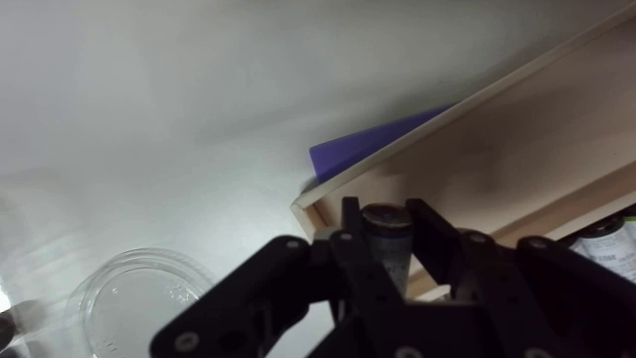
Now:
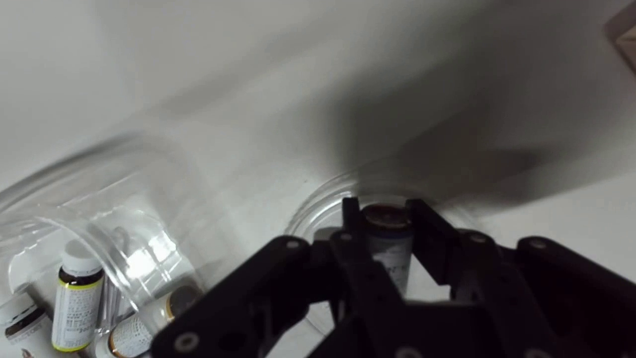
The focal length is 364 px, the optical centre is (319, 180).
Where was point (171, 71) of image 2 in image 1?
[24, 157]
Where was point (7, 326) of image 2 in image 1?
out of view
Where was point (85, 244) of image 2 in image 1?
out of view
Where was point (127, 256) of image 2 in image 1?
out of view
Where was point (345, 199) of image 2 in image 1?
on the gripper
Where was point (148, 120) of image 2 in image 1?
[0, 187]
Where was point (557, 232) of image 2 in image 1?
hidden
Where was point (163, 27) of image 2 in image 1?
[24, 127]
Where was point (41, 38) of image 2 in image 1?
out of view
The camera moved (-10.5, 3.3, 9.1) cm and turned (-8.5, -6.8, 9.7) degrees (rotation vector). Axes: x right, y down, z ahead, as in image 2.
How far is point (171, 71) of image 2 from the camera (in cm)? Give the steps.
Match in image 1: (24, 157)
Lens distortion: small
Corrected for the turn = (24, 157) rotated by (8.5, 6.8, -9.7) degrees = (83, 150)
Disparity in x = 83 − 171 = -88 px
Pixels from centre = 83 − 319 = -236 px
Depth = (focal length × move right − pixels from centre × move ahead) ÷ disparity = (364 × (-10.5) − (-236) × 9.1) ÷ (-88) = (-3822 − (-2147.6)) ÷ (-88) = -1674.4 ÷ (-88) = 19.0 cm
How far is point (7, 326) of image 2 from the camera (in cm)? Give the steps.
Match in image 1: out of view, so can't triangulate
Estimated depth ≈ 24.0 cm
